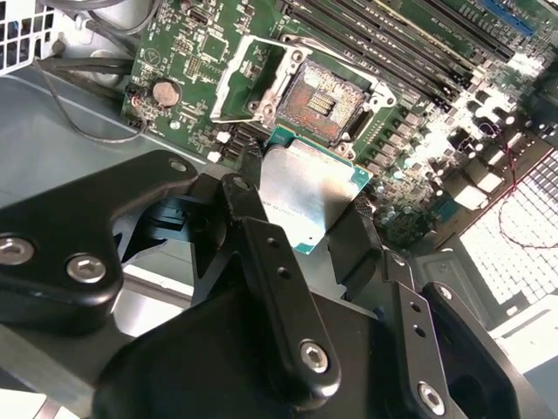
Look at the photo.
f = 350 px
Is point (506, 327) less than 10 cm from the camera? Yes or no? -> no
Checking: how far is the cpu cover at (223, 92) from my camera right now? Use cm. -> about 27.2 cm
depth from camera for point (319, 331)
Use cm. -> about 6.9 cm
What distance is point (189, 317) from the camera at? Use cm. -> about 7.0 cm
